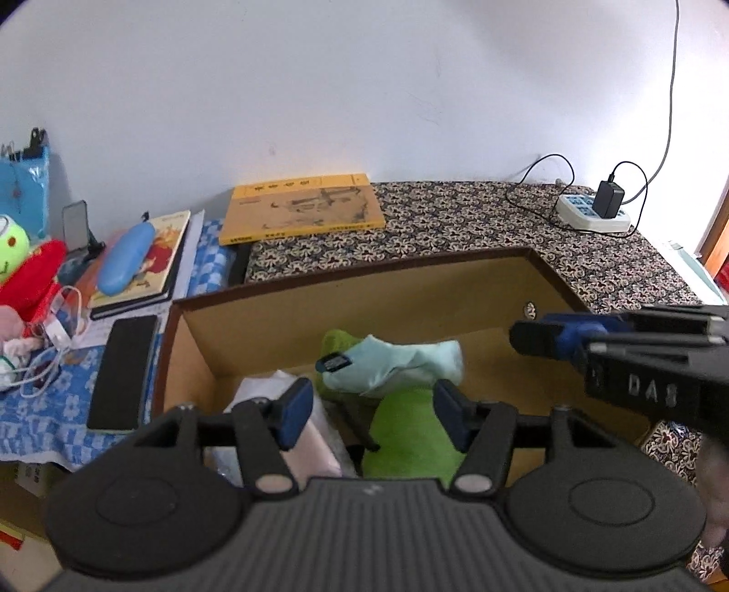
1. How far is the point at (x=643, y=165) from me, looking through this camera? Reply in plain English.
It's roughly 69.4 centimetres from the lens.
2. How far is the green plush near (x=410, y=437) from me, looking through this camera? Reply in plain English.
It's roughly 20.1 centimetres from the lens.
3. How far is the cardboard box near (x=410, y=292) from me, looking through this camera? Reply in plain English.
It's roughly 29.8 centimetres from the lens.
